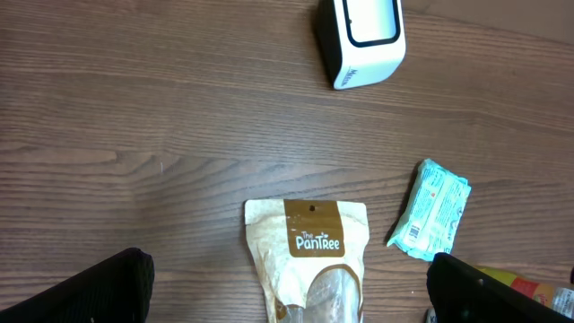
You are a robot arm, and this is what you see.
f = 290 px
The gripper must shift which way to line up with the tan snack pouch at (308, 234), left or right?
right
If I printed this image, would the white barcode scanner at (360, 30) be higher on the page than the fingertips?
yes
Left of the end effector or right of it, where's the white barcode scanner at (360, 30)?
right
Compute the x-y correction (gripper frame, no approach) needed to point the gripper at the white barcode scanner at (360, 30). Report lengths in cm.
right by 8.1, up by 6.1
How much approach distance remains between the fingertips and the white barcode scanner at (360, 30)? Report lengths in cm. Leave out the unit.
29.0
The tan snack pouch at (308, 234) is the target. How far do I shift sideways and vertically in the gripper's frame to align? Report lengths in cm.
right by 2.2, down by 13.7
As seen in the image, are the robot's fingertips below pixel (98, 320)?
no
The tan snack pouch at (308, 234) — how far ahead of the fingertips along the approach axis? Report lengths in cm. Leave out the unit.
17.9
